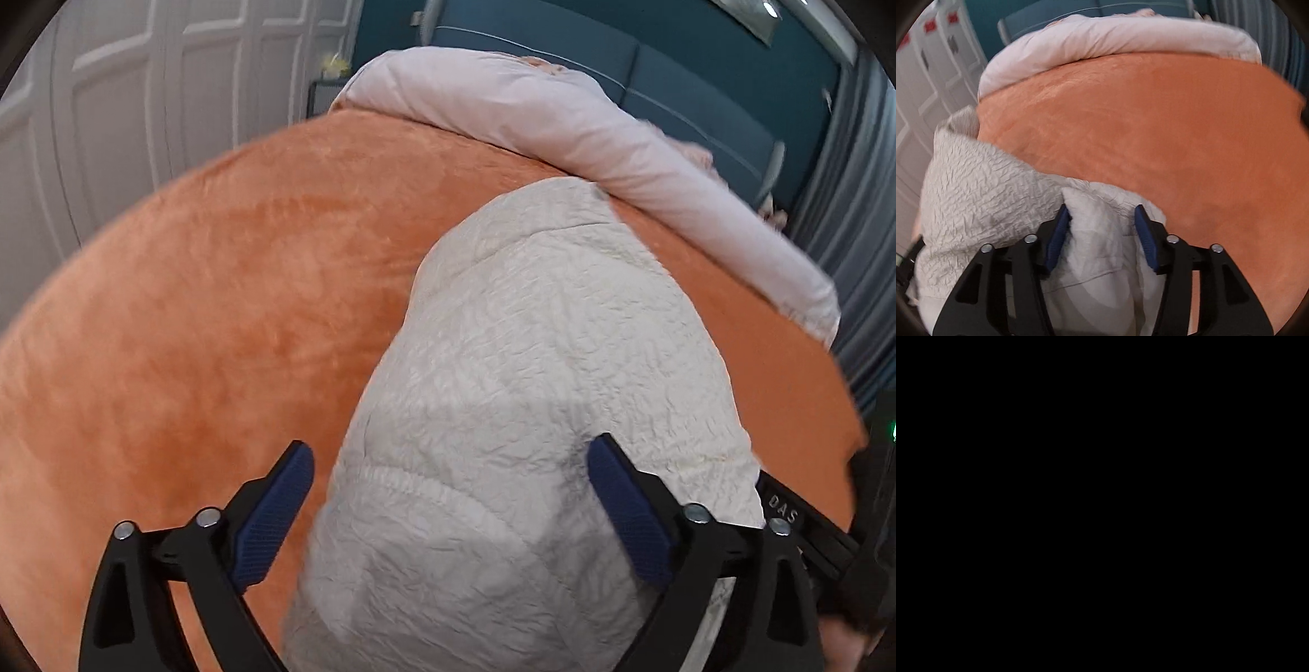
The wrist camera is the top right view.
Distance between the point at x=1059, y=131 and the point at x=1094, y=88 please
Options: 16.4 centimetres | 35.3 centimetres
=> 16.4 centimetres
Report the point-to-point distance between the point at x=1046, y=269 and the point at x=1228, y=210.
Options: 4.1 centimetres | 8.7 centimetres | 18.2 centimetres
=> 18.2 centimetres
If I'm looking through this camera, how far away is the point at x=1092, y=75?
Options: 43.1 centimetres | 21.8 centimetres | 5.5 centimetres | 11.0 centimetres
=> 43.1 centimetres
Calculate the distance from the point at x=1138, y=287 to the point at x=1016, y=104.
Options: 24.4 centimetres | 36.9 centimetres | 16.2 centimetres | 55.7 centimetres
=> 55.7 centimetres
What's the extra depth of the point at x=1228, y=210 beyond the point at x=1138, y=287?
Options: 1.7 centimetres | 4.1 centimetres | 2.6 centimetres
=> 4.1 centimetres
